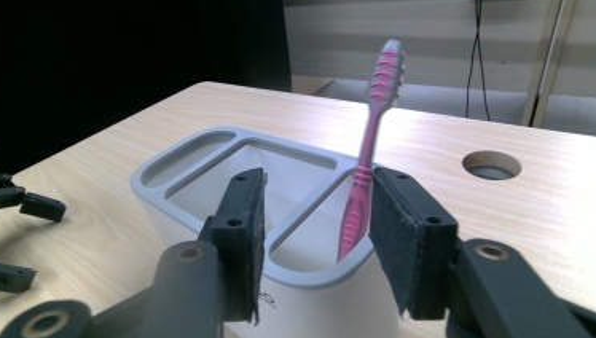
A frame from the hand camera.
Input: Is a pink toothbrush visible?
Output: Yep.
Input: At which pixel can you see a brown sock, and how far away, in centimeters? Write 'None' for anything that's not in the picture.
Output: None
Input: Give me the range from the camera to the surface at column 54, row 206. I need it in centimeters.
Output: Around 36.2 cm.
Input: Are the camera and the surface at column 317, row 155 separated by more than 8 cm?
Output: Yep.
